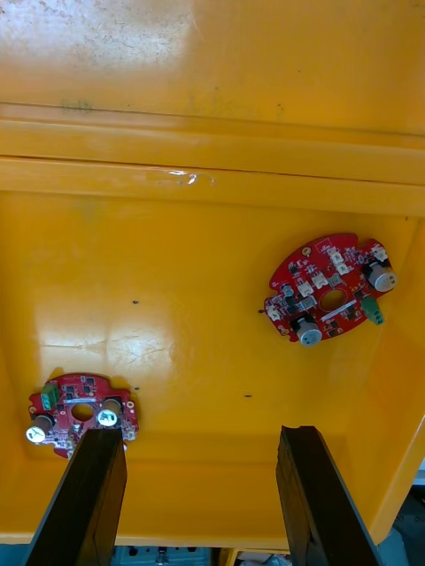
point (393,141) depth value: 8.1 in
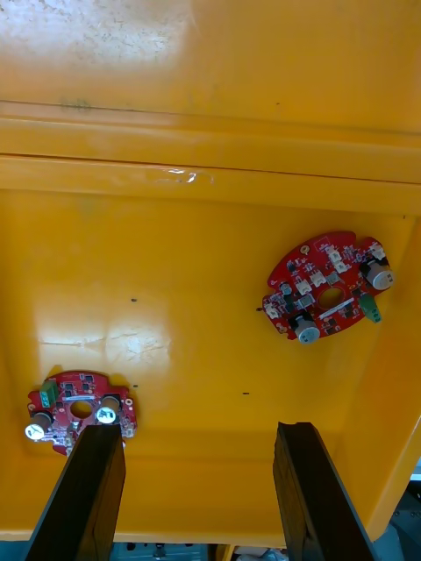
point (329,243) depth value: 8.9 in
